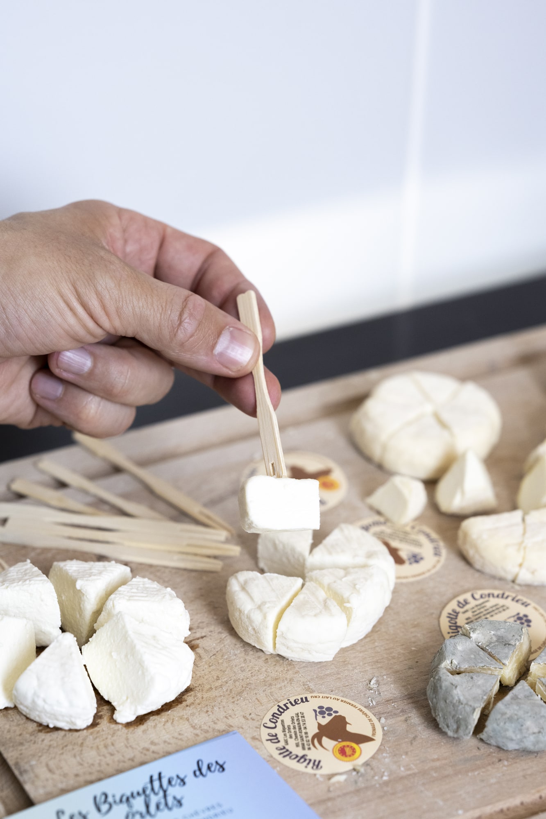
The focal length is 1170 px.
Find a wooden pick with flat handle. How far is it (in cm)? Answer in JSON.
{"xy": [261, 393], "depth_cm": 48.6}
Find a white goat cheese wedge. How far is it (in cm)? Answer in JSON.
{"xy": [137, 666], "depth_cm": 42.8}
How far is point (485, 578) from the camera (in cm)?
51.0
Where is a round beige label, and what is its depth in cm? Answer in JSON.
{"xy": [320, 733], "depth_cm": 43.1}
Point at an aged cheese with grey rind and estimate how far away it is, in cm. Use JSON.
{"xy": [460, 699], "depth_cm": 42.2}
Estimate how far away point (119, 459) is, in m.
0.591
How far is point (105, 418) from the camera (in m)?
0.556
